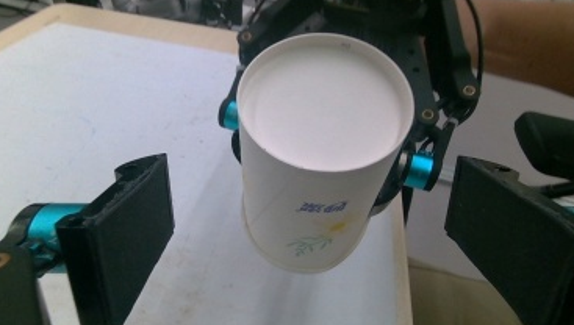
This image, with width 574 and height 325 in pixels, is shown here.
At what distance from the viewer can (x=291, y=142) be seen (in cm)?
10.1

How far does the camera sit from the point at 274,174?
4.03 inches

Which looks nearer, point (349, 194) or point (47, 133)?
point (349, 194)

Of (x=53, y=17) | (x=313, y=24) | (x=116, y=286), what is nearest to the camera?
(x=116, y=286)

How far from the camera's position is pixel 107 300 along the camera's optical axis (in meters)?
0.07

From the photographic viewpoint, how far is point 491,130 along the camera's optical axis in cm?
138.2

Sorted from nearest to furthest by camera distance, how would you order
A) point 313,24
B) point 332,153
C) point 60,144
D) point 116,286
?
point 116,286, point 332,153, point 313,24, point 60,144

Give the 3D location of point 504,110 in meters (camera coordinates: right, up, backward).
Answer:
(0.950, 0.229, -1.502)

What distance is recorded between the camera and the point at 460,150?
127.3 cm

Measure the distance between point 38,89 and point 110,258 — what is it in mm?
414

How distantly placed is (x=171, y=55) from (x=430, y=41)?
1.269 feet

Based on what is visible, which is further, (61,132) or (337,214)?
(61,132)

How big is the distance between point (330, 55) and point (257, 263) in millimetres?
187

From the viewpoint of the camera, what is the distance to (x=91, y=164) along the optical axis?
1.021 ft

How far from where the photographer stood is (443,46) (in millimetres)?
168

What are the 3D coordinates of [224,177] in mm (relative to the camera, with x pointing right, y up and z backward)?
(-59, -14, -319)

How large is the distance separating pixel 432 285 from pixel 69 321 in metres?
0.32

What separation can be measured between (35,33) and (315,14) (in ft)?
1.61

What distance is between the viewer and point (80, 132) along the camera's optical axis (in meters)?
0.34

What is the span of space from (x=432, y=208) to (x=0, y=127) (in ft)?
3.60

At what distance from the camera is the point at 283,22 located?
7.04 inches

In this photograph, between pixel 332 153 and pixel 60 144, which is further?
pixel 60 144

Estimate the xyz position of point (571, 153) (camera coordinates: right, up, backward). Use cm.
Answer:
(25.5, 0.8, -30.8)
